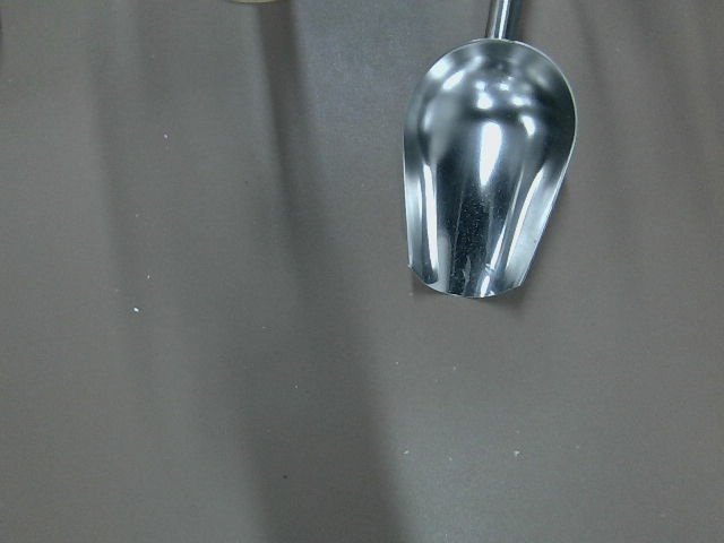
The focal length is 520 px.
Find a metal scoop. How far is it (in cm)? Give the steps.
Position in the image: (491, 112)
Edges: (404, 148), (571, 148)
Size in the image = 571 − 404 = 167 px
Actual size ≈ 9.5 cm
Depth = focal length × actual size ÷ size in the image = 520 × 9.5 ÷ 167 = 29.6 cm
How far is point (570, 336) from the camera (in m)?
0.324
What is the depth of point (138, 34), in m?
0.362
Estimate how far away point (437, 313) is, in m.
0.333
